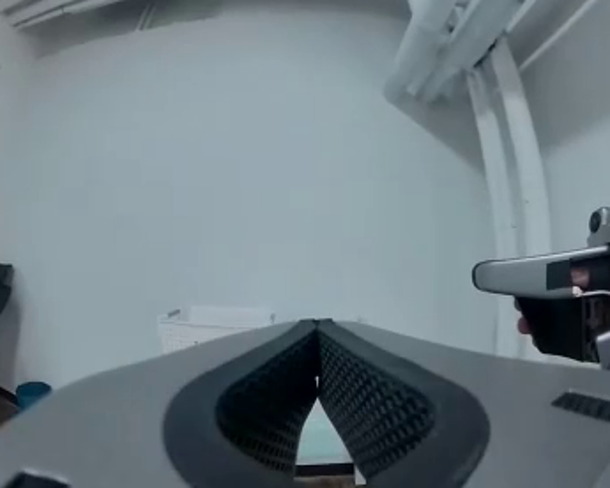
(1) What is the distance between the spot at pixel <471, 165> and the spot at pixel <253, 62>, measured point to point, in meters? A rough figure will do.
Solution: 1.35
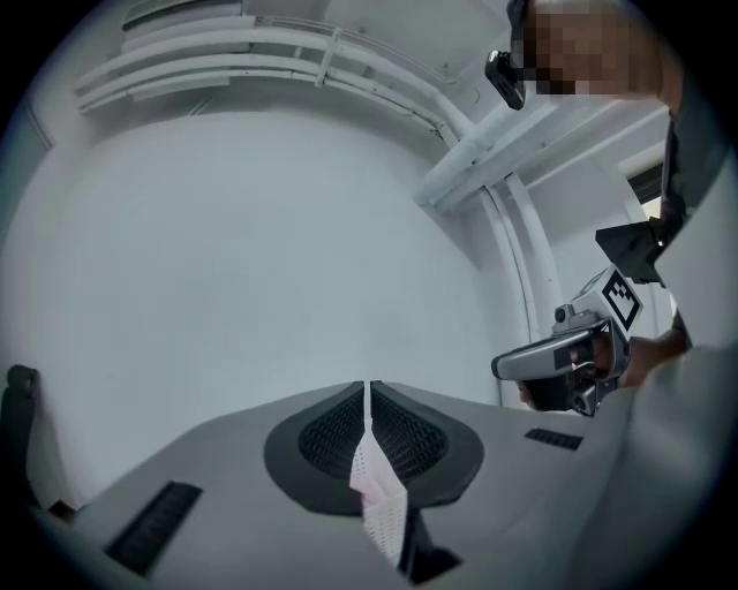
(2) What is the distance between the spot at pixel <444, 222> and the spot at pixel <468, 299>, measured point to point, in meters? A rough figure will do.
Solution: 0.57
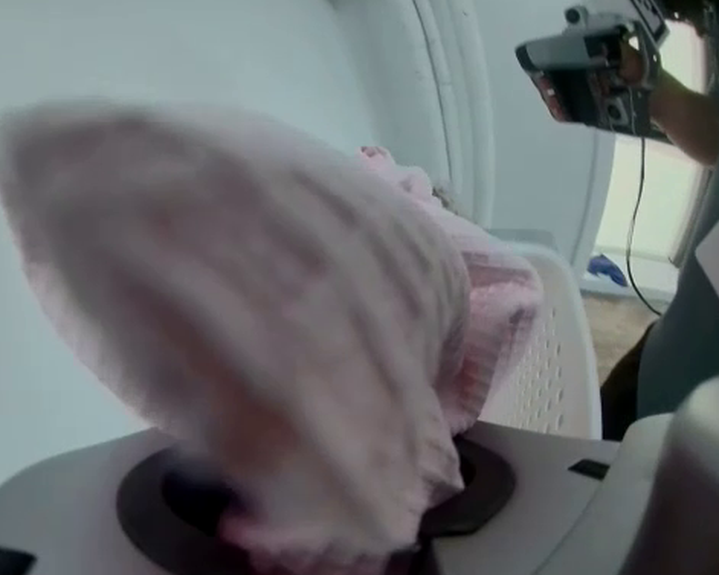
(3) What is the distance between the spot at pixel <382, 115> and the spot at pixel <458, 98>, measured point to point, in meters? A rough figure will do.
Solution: 0.34
